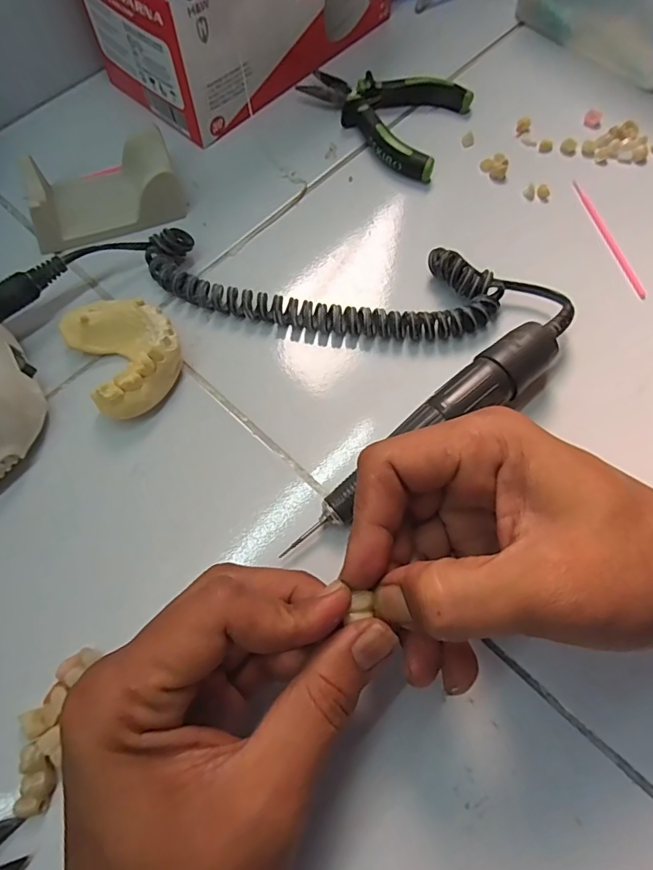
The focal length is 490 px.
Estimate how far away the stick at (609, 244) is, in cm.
31.1
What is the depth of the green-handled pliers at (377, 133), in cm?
34.3
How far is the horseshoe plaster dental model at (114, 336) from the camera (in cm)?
26.6
